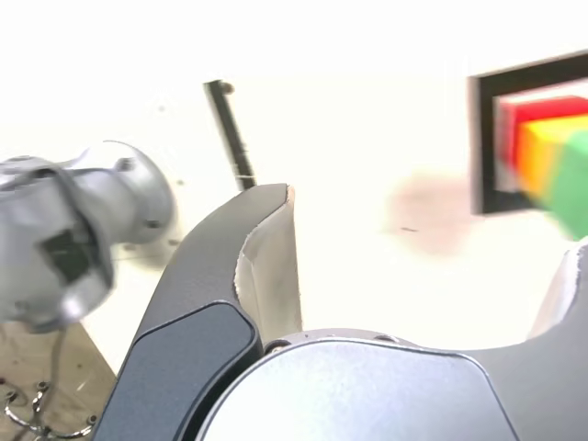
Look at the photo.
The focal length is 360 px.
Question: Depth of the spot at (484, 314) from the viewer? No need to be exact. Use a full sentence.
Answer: In camera coordinates, the spot at (484, 314) has a depth of 322 millimetres.

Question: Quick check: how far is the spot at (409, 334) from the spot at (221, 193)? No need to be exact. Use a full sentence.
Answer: From the spot at (409, 334) to the spot at (221, 193) it is 227 millimetres.

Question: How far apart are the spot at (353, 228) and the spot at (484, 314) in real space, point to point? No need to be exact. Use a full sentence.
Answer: The estimated distance from the spot at (484, 314) to the spot at (353, 228) is 145 millimetres.

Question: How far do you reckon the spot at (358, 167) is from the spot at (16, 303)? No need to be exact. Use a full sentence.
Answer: The 3D distance between the spot at (358, 167) and the spot at (16, 303) comes to 253 millimetres.

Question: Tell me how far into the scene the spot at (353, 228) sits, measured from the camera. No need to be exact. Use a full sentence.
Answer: The distance between the lens and the spot at (353, 228) is 311 millimetres.

